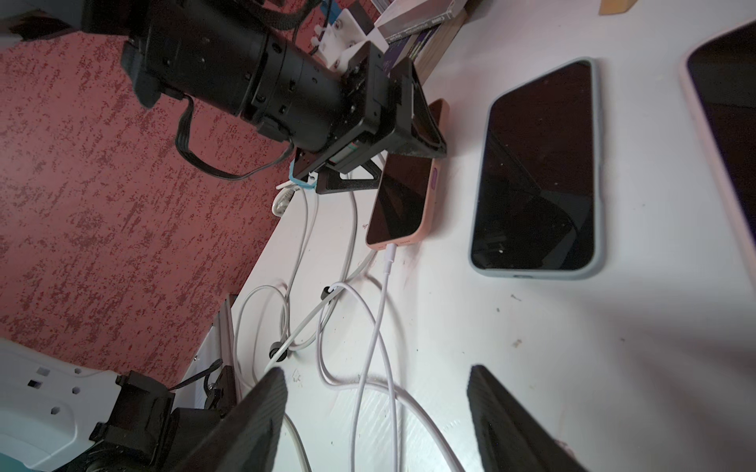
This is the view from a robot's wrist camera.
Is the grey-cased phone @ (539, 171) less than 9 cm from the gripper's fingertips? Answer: No.
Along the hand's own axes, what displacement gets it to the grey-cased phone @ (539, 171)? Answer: Right 10.6 cm, then up 4.5 cm, then forward 10.9 cm.
